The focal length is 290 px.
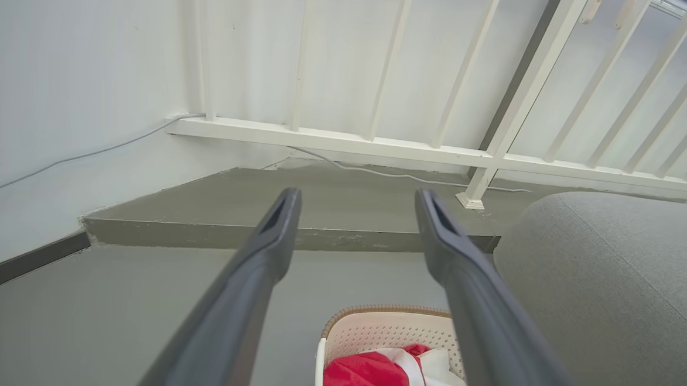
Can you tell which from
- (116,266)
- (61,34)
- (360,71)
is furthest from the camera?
(360,71)

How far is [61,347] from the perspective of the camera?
46.7 centimetres

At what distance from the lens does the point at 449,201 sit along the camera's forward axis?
35.99 inches

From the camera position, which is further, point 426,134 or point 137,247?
point 426,134

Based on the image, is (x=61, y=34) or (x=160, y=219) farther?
(x=160, y=219)

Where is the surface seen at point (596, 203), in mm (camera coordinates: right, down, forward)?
(491, 20, 531)

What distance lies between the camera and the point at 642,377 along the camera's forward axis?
1.194 feet

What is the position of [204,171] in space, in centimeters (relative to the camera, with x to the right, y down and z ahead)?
(-38.6, -6.0, 79.0)

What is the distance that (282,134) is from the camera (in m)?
0.689

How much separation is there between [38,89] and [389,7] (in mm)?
814

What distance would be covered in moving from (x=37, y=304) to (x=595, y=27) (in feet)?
4.920

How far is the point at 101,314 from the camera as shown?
20.59 inches

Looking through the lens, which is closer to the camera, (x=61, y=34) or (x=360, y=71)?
(x=61, y=34)

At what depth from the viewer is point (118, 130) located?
559 mm

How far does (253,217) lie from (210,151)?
0.765ft

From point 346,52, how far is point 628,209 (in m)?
0.784

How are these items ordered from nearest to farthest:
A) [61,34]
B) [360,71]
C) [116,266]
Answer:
1. [61,34]
2. [116,266]
3. [360,71]

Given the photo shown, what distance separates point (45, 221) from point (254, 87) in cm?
53.8

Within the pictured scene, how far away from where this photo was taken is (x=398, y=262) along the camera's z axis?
0.769 metres

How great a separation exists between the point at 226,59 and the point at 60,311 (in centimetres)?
61.2

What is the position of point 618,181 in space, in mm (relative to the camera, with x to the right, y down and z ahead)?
(953, -38, 935)

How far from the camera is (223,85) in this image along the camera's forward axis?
2.257 ft

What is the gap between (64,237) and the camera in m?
0.581
